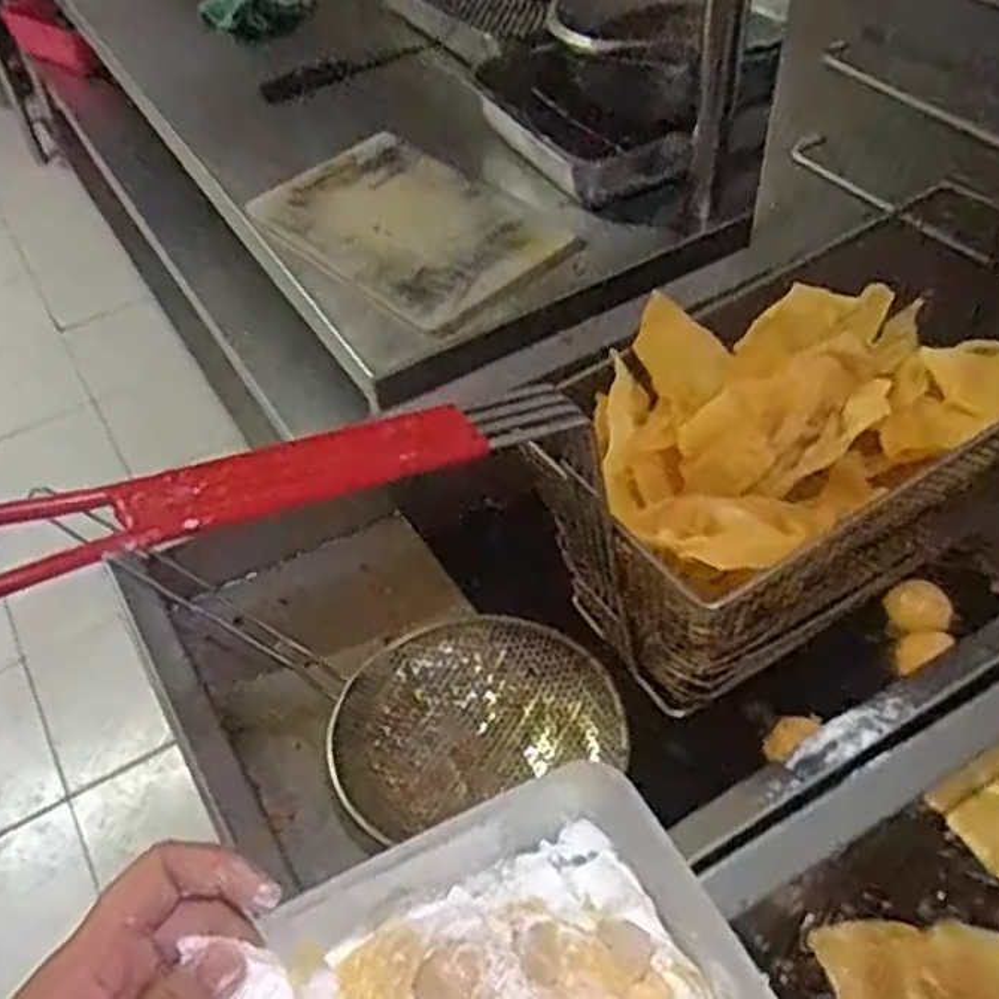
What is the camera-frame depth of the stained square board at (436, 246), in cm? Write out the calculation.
Opposite edges: (245, 206), (584, 244)
True span across the view ~ 33.8 cm
Apparent span = sqrt((584 - 245)**2 + (244 - 206)**2) = 341 px
Focal length ~ 960 px
Distance = focal length * true span / apparent span = 960 * 33.8 / 341 = 95.2 cm
